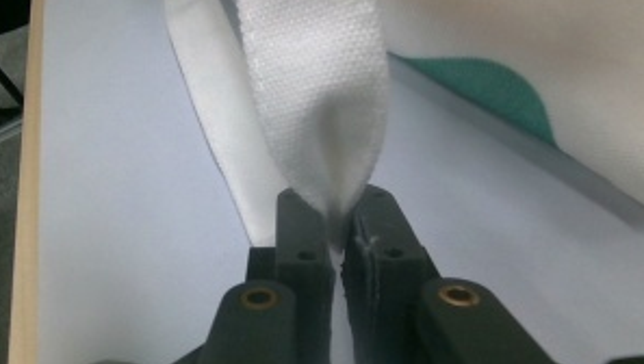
[request] Find which of pixel <501, 323> and pixel <384, 183> lies farther from the camera.
[reply] Pixel <384, 183> is the more distant one.
[request] Need the farther of pixel <606, 68> and pixel <415, 122> from the camera.
[reply] Probably pixel <415, 122>.
[request] Pixel <282, 87> and pixel <217, 100>: how much farther off is the second one? Roughly is fine.
[reply] Something like 0.09m.
[request] Estimate how far pixel <384, 183> lies from pixel <501, 323> in the physical scene. Roughly is fine.
[reply] Roughly 0.07m in a straight line.
[request] So how far away from us is pixel <410, 87> in this picture? Roughly is fine.
[reply] About 0.15m from the camera.
[request] For the log: distance between pixel <282, 87> and pixel <415, 122>? Roughly is fine.
[reply] Estimated: 0.07m.
